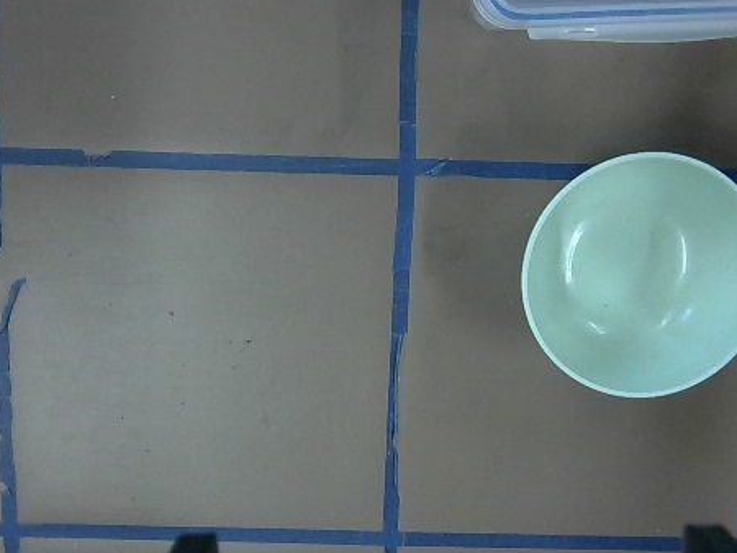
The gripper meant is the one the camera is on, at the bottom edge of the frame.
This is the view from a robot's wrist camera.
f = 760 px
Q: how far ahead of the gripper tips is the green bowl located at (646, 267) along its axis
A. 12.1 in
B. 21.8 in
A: A
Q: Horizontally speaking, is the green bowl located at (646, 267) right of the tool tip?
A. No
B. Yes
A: B
